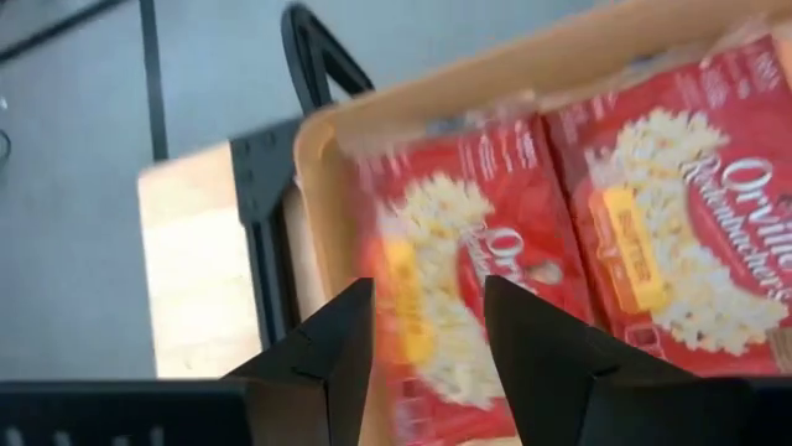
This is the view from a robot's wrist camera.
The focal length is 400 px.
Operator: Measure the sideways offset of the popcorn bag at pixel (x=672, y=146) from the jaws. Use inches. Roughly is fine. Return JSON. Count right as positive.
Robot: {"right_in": 5}
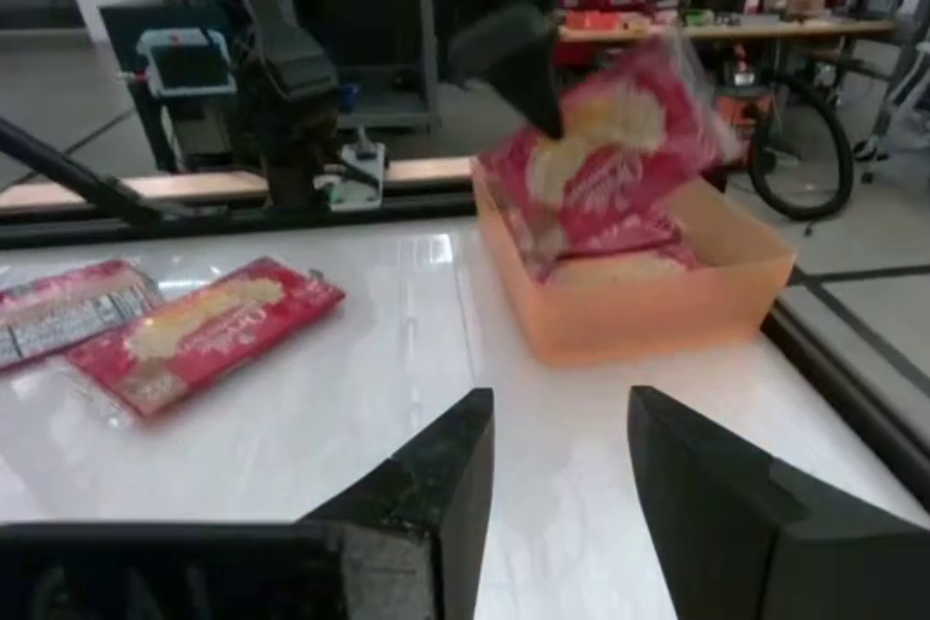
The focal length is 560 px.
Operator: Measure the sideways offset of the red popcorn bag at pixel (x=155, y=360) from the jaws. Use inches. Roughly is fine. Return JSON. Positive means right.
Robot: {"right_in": -9}
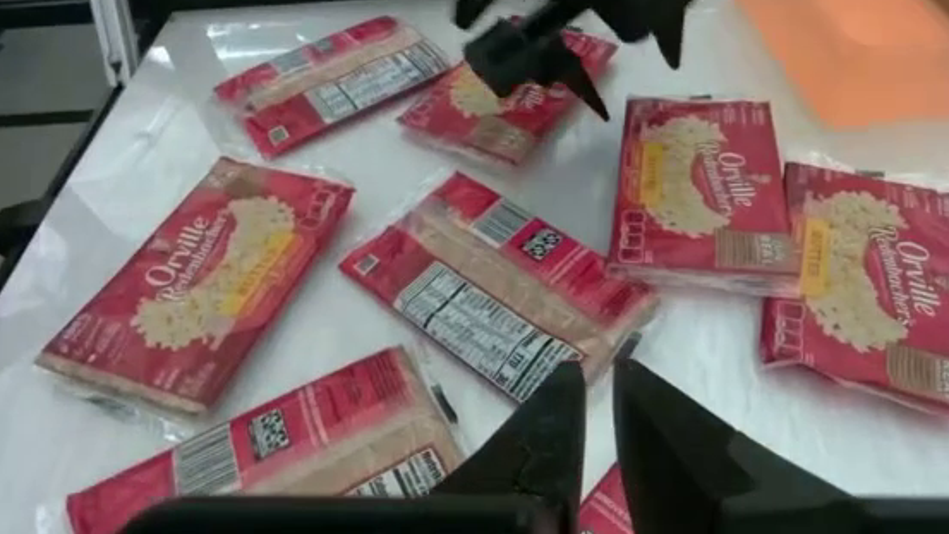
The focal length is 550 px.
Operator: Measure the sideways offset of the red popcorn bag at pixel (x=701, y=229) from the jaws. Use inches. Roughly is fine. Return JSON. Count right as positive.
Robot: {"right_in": 3}
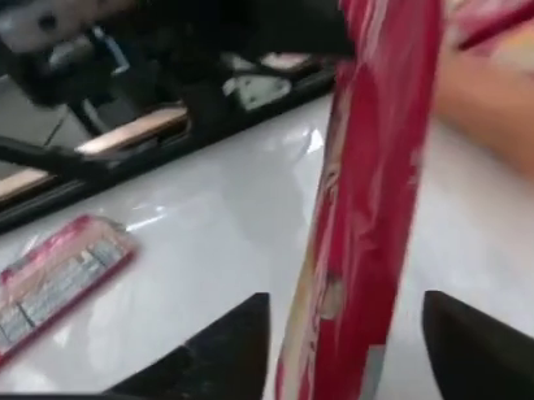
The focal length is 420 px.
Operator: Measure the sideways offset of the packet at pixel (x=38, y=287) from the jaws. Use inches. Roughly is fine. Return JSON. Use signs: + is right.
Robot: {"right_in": -8}
